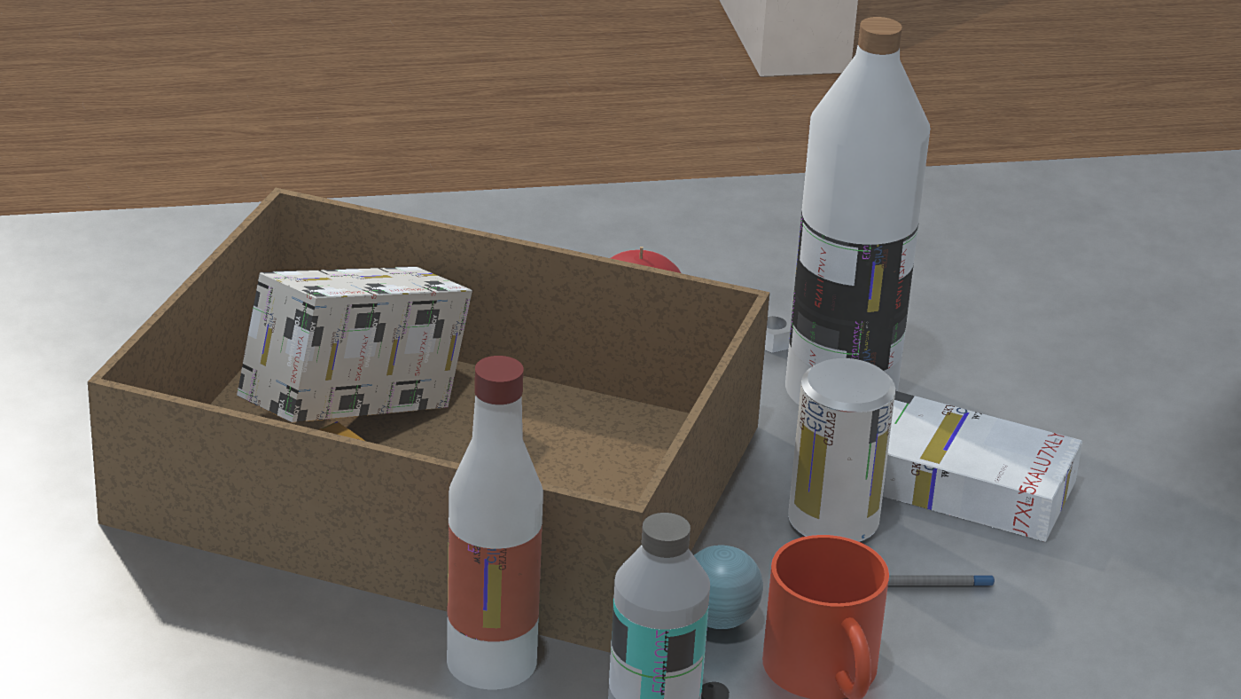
A straight line from the ball at (730,585) to the spot at (88,82) would be 2.9 m long.
The can at (841,449) and the spot at (333,407) are 0.4 m apart.
Taking depth into account, the spot at (381,192) and the box at (979,467) are 2.4 m apart.
The distance of the spot at (301,370) from the spot at (625,686) is about 0.3 m.
